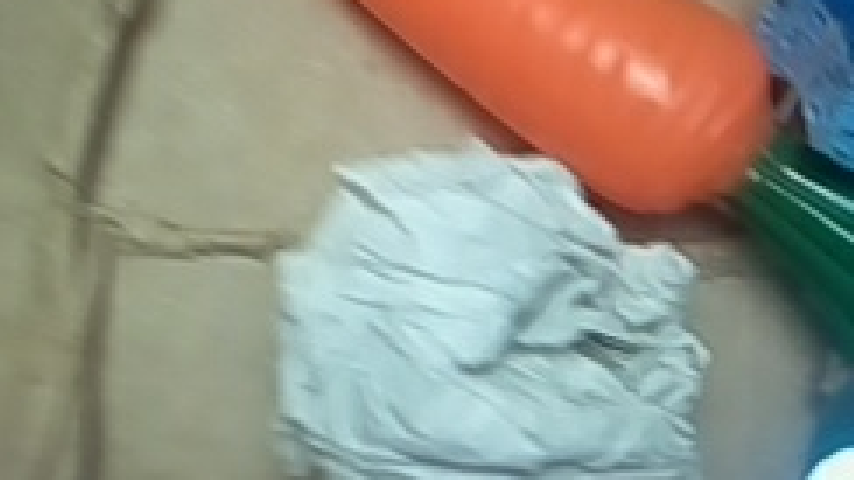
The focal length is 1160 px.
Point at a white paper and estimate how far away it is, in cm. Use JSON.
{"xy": [502, 404], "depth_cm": 11.8}
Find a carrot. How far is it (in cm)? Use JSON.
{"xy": [495, 1], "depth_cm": 15.2}
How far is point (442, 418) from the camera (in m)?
0.117
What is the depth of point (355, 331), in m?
0.123
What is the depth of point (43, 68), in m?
0.168
